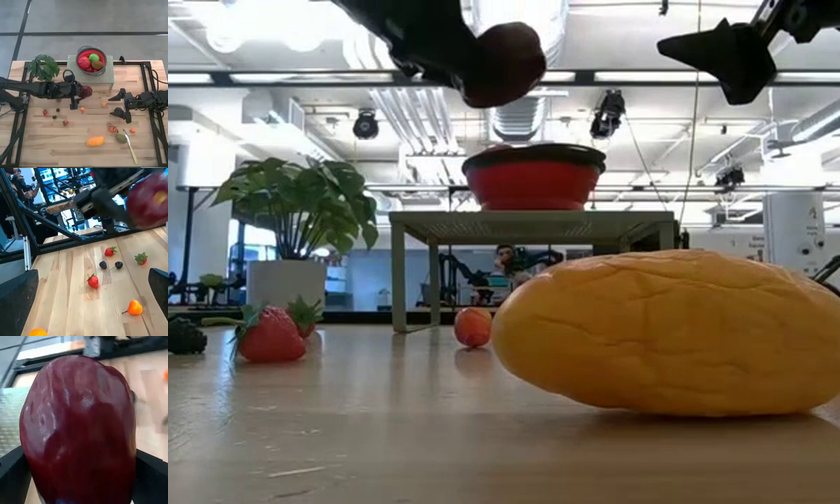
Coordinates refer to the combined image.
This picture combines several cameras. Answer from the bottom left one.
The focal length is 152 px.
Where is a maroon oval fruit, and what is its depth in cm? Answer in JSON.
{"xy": [79, 424], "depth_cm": 6.5}
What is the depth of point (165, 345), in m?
0.461
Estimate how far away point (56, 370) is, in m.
0.072
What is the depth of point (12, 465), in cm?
6.9
